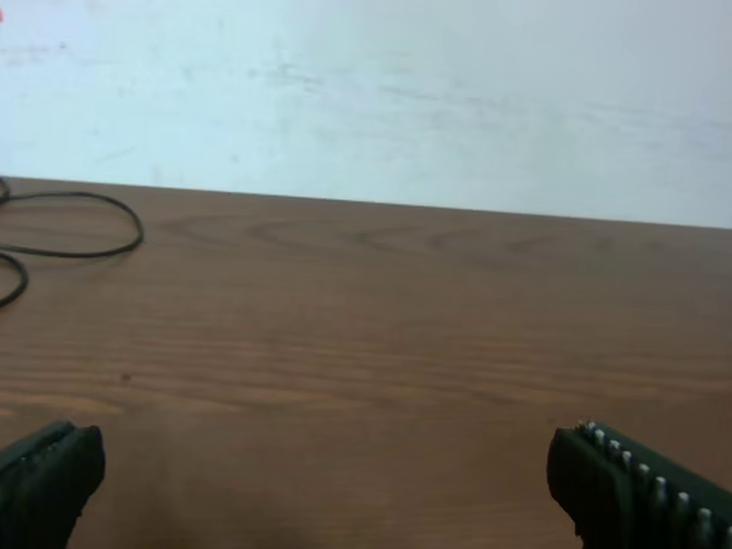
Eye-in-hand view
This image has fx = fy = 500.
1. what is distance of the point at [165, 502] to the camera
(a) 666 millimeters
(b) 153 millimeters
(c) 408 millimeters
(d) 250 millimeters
(d)
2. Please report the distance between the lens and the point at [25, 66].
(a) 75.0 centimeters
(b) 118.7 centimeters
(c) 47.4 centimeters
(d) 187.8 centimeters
(c)
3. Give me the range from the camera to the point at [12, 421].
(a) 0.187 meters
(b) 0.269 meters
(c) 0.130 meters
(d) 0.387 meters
(b)
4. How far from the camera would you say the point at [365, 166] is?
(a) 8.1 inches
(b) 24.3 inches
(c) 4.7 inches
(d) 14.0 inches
(b)
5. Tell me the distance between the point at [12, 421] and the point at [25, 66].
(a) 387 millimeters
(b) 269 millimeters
(a)
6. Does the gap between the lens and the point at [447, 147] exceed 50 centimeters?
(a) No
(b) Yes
(b)
